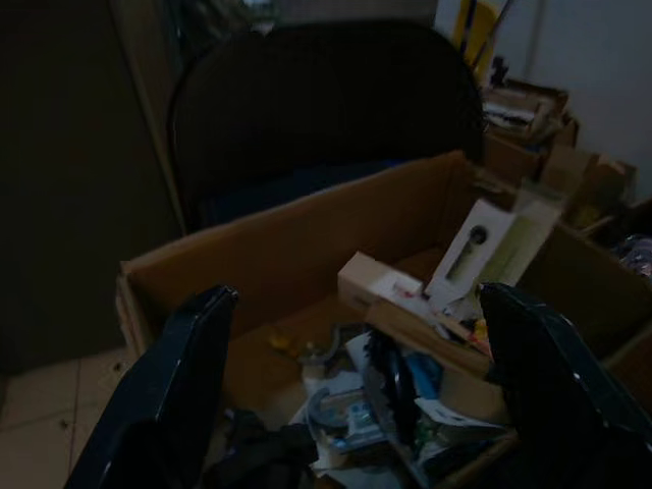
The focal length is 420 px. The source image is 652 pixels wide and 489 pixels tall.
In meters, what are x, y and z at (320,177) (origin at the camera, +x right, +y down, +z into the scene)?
(-0.013, -0.087, 0.541)

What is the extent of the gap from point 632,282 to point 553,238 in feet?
0.30

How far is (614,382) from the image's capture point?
0.07 metres

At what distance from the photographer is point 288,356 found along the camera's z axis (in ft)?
1.73

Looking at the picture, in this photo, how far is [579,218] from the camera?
1.06 m

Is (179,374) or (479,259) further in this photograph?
(479,259)

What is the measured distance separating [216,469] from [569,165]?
1.06 metres

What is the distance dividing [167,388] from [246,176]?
1.579 feet

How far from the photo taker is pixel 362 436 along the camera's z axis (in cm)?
42.0

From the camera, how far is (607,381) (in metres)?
0.07

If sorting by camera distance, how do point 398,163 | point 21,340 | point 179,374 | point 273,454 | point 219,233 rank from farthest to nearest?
point 21,340, point 398,163, point 219,233, point 273,454, point 179,374

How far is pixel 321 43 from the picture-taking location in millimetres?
508

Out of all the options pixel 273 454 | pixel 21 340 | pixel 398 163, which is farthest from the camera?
pixel 21 340

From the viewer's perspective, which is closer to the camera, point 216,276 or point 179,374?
point 179,374

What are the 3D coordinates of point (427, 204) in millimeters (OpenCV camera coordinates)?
(143, -60, 617)

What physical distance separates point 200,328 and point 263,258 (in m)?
0.43

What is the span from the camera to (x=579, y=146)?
3.985 feet

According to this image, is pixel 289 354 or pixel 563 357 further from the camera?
pixel 289 354

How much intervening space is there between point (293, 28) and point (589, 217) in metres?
0.92

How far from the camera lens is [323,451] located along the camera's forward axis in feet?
1.40

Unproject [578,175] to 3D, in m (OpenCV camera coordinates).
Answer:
(0.607, -0.169, 1.020)

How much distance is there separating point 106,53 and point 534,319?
70.1 centimetres

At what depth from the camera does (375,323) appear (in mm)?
481
